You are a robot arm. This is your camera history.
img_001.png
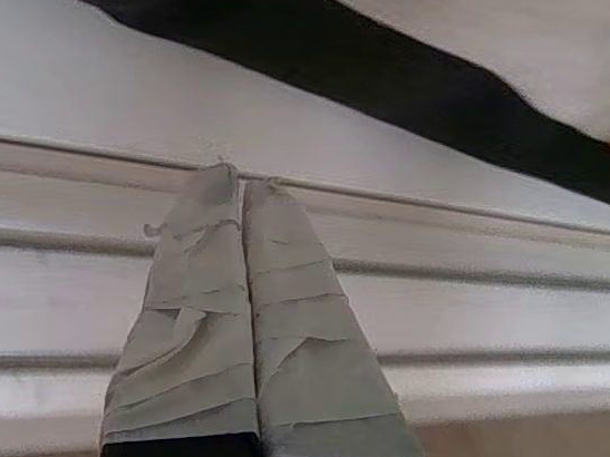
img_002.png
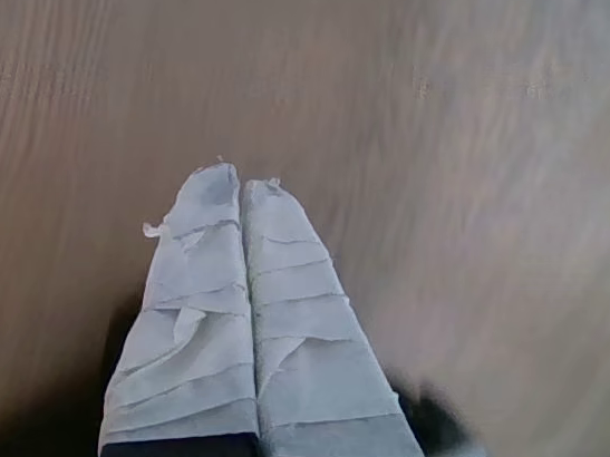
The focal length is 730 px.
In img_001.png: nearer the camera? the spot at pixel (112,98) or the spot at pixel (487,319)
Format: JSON {"estimate": "spot at pixel (112,98)"}
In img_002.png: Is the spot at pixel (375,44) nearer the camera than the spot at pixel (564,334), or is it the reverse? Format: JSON {"estimate": "spot at pixel (375,44)"}
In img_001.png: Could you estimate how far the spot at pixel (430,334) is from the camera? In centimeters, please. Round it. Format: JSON {"estimate_cm": 38}
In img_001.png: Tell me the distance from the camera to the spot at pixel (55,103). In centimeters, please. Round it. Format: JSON {"estimate_cm": 25}
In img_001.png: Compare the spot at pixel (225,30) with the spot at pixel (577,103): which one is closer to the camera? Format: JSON {"estimate": "spot at pixel (225,30)"}
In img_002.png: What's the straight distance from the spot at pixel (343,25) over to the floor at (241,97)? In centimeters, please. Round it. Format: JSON {"estimate_cm": 11}
